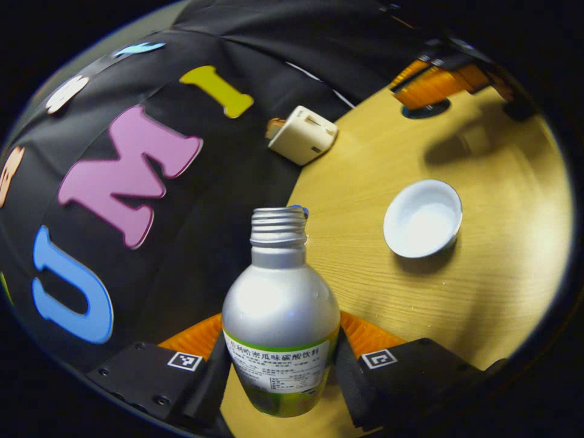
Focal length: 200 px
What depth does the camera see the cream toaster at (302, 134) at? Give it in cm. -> 47.2
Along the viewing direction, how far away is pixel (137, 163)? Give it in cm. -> 33.5
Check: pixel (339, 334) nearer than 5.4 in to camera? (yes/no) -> Yes
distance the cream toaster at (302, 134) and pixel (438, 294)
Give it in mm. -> 490
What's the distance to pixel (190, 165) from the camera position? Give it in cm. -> 42.2
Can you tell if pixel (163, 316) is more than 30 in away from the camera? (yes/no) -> No
